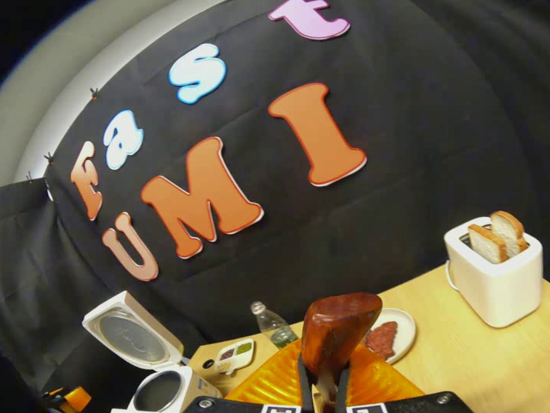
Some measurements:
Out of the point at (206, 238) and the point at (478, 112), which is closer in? The point at (478, 112)
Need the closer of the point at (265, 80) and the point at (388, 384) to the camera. The point at (388, 384)
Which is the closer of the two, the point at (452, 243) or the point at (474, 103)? The point at (452, 243)
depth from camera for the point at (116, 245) 0.844 m
